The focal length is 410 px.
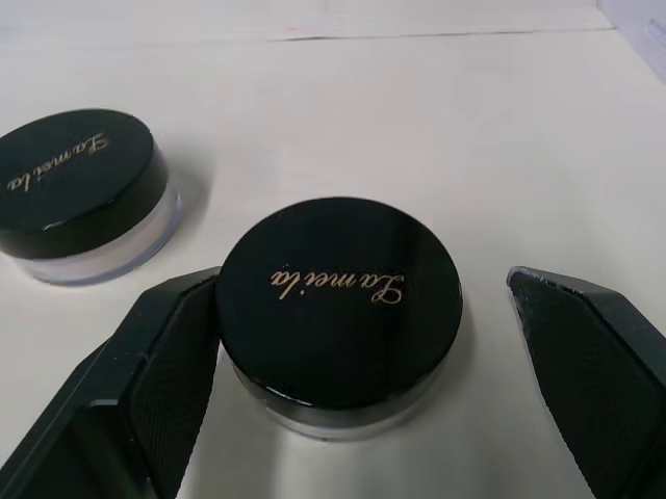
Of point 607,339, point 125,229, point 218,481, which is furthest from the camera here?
point 125,229

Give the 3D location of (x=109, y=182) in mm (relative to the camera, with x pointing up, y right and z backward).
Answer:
(17, -60, -111)

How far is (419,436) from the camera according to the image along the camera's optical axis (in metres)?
0.090

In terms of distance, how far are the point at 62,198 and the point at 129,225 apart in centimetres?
1.7

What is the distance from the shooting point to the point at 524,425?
0.090m

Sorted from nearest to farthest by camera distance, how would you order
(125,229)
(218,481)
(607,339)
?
(607,339) → (218,481) → (125,229)

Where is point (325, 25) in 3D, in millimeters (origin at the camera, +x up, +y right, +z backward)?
(121, -3, -224)

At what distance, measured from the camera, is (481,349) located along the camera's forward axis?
0.100 metres

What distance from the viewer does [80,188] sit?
109 millimetres

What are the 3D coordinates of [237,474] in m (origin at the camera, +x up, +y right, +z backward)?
(-0.049, -0.020, -0.086)

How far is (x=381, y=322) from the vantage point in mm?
81

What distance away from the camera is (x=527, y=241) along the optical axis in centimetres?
12.3

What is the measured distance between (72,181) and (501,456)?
126 millimetres

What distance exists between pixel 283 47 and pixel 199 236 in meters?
0.128

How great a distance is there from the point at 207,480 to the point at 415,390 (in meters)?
0.049

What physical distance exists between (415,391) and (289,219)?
0.047 meters

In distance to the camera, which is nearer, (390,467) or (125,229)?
(390,467)

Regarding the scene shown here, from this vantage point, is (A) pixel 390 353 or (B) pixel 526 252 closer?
(A) pixel 390 353

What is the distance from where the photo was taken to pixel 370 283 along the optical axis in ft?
0.281

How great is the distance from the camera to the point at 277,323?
0.081 metres

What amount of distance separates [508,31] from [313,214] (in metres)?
0.185

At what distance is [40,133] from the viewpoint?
0.121m

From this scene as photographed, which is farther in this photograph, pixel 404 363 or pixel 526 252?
pixel 526 252
